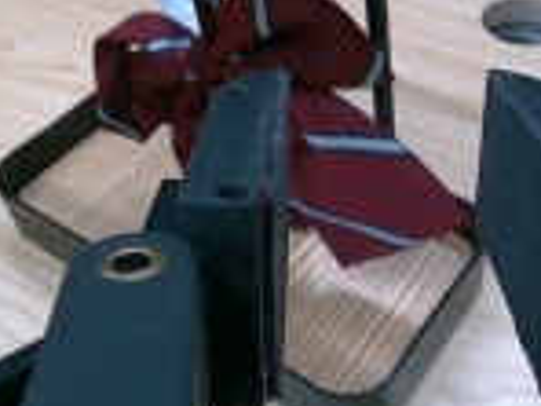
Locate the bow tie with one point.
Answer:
(279, 64)

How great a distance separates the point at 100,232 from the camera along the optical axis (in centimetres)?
34.8

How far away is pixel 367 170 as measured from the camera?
0.854ft

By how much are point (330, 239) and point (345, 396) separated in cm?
6.1

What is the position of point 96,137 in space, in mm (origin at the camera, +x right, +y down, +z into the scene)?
(-83, -33, 389)

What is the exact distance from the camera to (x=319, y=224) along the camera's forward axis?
29.3 cm

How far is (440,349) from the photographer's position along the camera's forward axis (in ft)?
0.970

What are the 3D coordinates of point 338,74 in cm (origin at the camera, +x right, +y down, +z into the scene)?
(2.1, -4.0, 24.2)

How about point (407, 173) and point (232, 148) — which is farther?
point (407, 173)

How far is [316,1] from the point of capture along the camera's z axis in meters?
0.220

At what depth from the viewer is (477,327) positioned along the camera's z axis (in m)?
0.304

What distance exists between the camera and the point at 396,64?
41.9 centimetres

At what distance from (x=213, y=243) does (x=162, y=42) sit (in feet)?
0.707

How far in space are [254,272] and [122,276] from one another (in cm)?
1.3

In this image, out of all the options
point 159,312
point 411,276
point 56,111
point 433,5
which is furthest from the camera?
point 433,5

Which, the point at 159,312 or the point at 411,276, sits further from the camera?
the point at 411,276

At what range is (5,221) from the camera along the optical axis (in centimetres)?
37.3

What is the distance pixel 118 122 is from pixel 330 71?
10.7 cm
